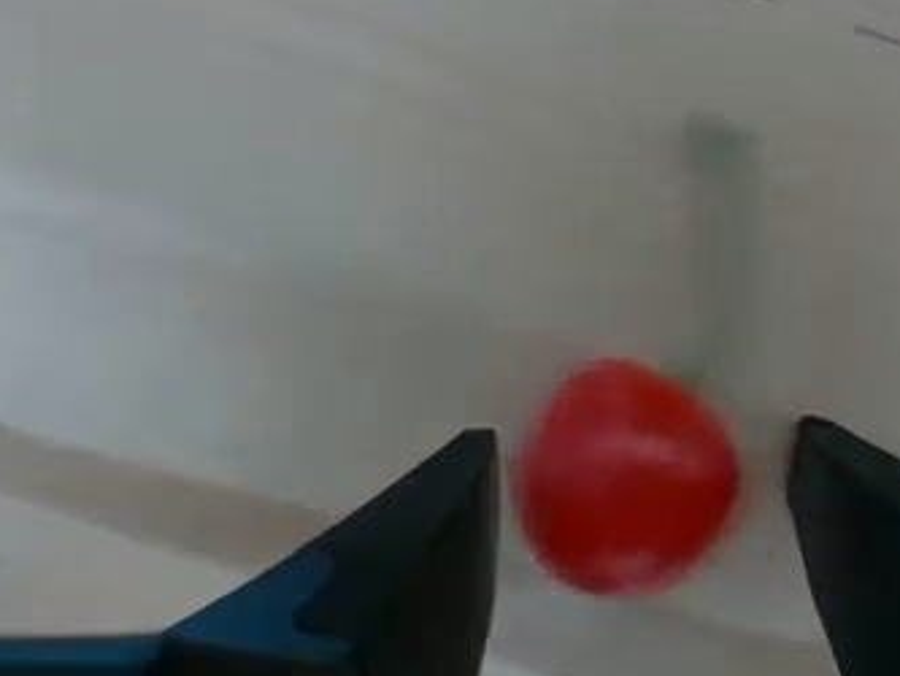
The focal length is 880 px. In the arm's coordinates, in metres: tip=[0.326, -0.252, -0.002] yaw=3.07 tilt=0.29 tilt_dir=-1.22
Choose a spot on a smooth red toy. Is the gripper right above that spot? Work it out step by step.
Smooth red toy: at (625, 474)
Going straight down, the gripper lands at: (641, 465)
Error right in the image: about -0.001 m
Error up in the image: about 0.002 m
Image right, in the arm's axes = (cos(yaw), sin(yaw)) = (cos(3.07), sin(3.07)) = (-0.997, 0.072)
Image up, in the arm's axes = (-sin(yaw), cos(yaw)) = (-0.072, -0.997)
Move = error right * image right + error up * image up = -0.001 * (-0.997, 0.072) + 0.002 * (-0.072, -0.997) = (0.001, -0.002) m
Target = tip + move = (0.326, -0.252) + (0.001, -0.002) = (0.327, -0.254) m
Distance to move = sqrt(0.001^2 + (-0.002)^2) = 0.002 m
Lined up (within 0.02 m)? 0.002 < 0.02, so yes
